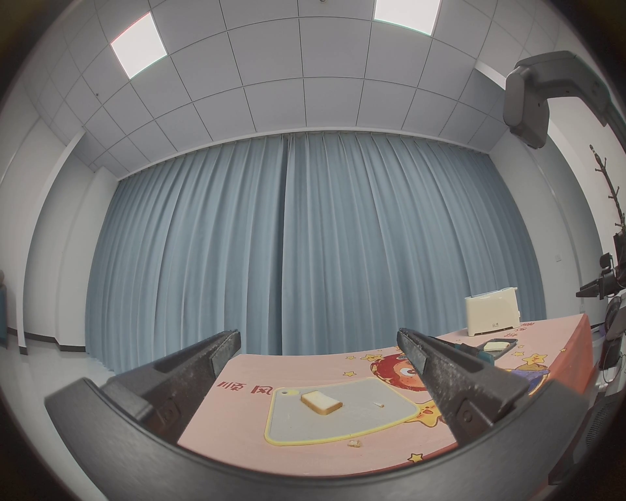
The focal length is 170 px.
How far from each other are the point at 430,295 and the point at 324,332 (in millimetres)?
885

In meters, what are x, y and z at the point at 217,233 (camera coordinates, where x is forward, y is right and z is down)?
(1.383, -0.850, -0.153)

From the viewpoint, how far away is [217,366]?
0.234ft

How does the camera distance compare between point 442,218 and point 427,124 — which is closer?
point 442,218

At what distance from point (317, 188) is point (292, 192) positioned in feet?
0.764

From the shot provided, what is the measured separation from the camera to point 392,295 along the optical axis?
117.7cm

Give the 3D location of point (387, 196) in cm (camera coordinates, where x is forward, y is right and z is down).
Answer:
(148.1, 69.5, -50.7)

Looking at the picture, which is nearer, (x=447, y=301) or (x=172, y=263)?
(x=447, y=301)

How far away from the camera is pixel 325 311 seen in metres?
1.201

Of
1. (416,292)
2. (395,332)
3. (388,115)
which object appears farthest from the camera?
(388,115)

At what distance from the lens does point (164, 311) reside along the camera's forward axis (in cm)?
116.6

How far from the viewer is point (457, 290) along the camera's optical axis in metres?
1.174

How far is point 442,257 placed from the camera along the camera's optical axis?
1273 mm

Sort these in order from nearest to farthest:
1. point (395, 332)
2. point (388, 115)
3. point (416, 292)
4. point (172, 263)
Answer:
point (395, 332) < point (416, 292) < point (172, 263) < point (388, 115)

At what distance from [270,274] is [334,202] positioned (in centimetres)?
81.2

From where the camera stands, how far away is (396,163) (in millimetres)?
1640

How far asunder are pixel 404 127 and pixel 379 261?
185.3 cm

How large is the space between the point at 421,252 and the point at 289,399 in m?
1.434

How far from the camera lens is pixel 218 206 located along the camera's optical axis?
4.775ft

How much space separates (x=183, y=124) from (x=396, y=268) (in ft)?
9.094

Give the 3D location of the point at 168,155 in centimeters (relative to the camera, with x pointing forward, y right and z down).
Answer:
(176.7, -207.2, -137.4)

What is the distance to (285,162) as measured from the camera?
1.661 m

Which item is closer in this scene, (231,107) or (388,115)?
(231,107)
